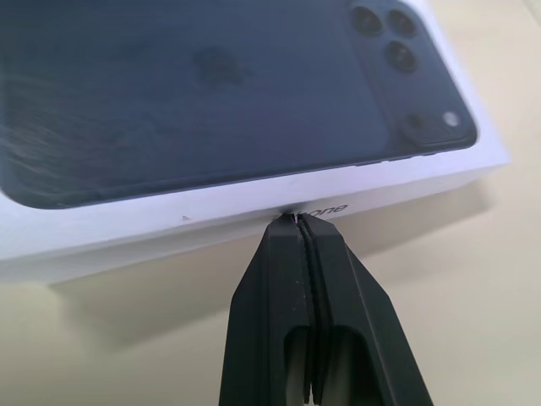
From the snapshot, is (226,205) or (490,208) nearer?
(226,205)

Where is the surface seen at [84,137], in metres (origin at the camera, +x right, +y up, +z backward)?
(-0.043, 0.016, -0.079)

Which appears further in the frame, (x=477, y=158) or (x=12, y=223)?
(x=477, y=158)

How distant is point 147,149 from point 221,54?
3.6 centimetres

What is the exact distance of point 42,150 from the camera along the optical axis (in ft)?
0.246

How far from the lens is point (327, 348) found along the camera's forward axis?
0.061 m

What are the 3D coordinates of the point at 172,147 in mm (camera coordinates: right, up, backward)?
(-24, 14, -84)

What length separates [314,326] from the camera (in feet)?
0.201

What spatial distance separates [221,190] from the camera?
3.34 inches

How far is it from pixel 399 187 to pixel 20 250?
0.342ft

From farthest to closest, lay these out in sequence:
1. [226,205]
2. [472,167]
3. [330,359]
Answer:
1. [472,167]
2. [226,205]
3. [330,359]

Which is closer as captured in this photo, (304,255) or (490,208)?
(304,255)

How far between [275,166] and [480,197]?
0.119 meters

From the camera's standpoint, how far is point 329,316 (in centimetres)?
6.0

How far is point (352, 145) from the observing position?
0.338 ft

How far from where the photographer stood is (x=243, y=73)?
9.7 cm

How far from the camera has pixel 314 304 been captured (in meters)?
0.065

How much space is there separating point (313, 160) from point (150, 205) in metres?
0.046

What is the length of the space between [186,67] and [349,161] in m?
0.054

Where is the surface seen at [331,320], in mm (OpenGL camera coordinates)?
(12, -21, -59)

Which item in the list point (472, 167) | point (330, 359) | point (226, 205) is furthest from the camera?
point (472, 167)

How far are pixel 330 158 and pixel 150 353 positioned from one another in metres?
0.081

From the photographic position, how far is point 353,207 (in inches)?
4.70
